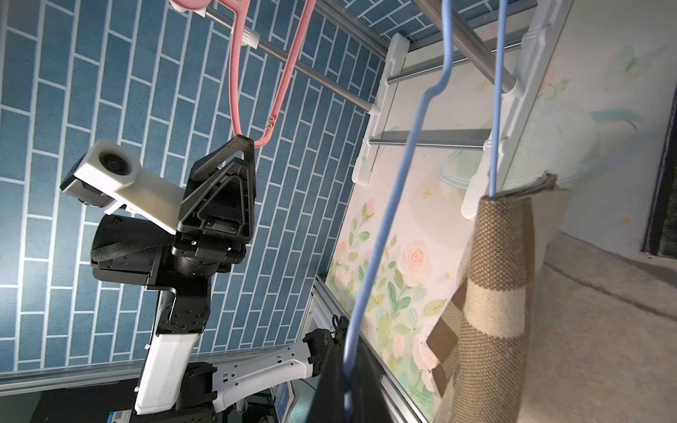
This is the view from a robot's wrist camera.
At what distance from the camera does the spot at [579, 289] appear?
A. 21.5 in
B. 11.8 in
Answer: B
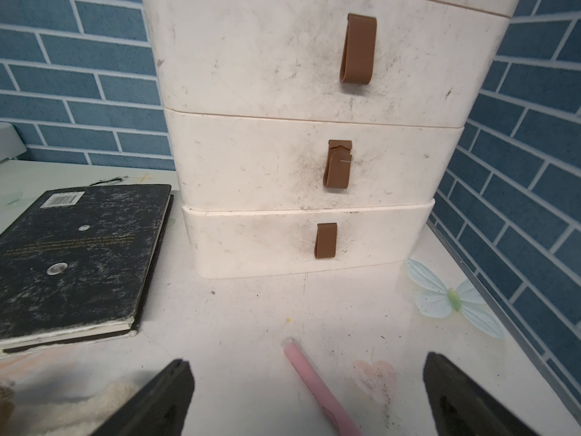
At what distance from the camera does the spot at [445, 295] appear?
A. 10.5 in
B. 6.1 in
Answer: A
